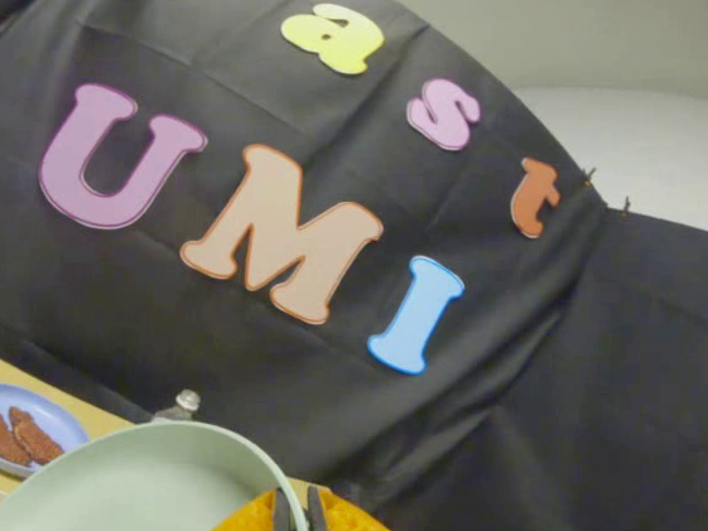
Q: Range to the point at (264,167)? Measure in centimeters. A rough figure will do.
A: 81 centimeters.
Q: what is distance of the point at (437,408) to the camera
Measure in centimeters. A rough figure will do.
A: 99 centimeters.
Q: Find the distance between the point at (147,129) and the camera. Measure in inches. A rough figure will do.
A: 28 inches.
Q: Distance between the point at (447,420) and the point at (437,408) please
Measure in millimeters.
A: 62 millimeters.
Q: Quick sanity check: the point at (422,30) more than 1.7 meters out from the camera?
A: No.
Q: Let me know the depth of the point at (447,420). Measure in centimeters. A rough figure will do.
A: 101 centimeters.
